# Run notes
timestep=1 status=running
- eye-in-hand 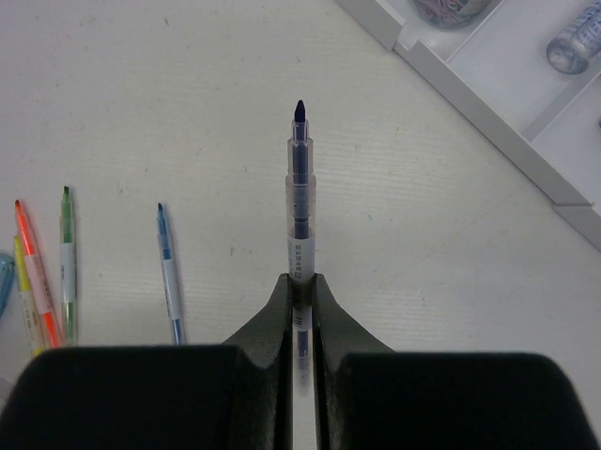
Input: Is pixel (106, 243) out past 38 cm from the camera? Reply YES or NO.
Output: NO
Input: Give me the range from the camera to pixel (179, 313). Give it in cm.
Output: around 29.5 cm
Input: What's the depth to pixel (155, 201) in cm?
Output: around 29.1 cm
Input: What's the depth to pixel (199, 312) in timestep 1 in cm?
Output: around 29.6 cm
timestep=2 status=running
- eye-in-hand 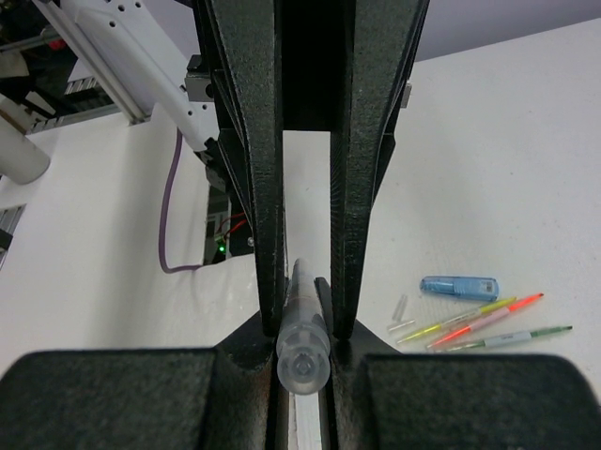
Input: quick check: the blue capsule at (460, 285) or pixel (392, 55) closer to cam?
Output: pixel (392, 55)
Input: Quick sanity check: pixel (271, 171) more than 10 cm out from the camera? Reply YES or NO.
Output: NO
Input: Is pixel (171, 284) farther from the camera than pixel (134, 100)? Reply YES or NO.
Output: NO
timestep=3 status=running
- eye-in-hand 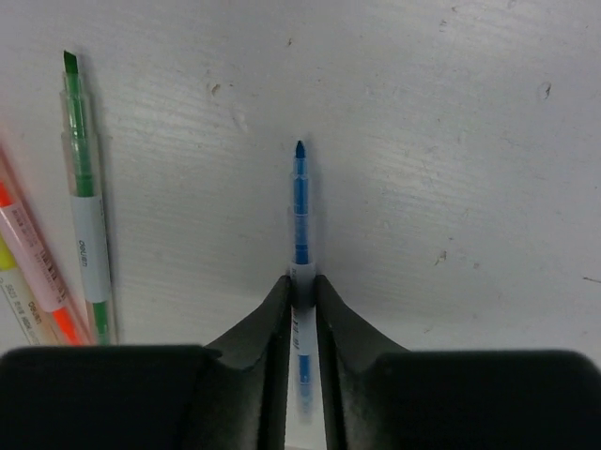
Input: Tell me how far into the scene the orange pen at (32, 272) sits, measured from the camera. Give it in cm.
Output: around 14.4 cm
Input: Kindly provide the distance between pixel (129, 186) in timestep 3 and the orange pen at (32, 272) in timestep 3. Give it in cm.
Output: around 5.7 cm
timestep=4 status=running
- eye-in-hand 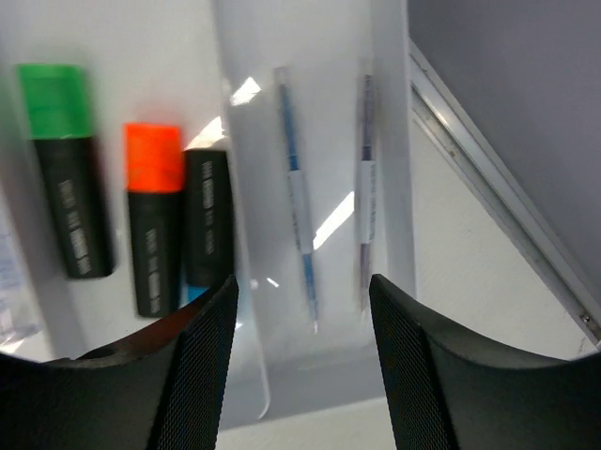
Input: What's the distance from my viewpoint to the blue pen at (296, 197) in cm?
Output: around 21.4 cm
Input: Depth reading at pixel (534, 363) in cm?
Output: around 6.3 cm
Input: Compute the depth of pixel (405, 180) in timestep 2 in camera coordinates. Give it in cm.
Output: around 53.9 cm
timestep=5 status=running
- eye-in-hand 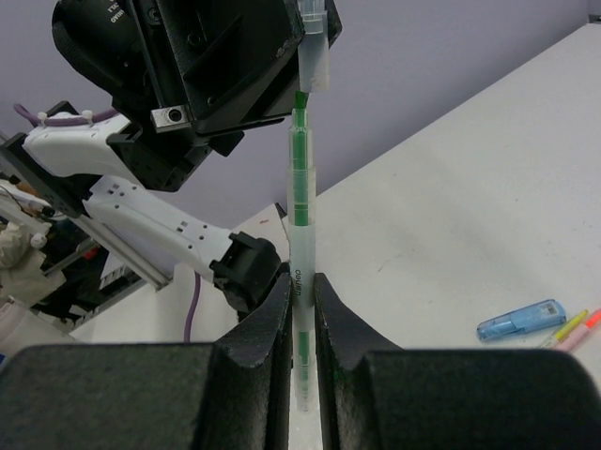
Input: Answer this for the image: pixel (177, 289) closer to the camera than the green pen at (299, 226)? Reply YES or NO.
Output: NO
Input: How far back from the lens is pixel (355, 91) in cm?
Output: around 70.2 cm
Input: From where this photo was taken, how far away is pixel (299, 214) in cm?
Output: around 12.6 cm
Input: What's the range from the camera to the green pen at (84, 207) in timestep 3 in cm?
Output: around 13.1 cm
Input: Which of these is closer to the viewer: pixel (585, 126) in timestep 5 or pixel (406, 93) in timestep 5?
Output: pixel (585, 126) in timestep 5
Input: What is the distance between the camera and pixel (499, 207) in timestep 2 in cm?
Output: around 48.3 cm
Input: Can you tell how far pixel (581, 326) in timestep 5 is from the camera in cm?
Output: around 35.1 cm
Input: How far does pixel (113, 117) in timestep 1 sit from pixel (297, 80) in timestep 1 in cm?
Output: around 14.8 cm
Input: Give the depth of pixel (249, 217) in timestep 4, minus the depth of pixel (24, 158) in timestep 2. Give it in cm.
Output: -49.3 cm
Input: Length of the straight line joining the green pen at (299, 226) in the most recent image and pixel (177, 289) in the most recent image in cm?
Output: around 69.9 cm
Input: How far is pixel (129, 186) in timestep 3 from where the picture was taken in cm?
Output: around 13.1 cm
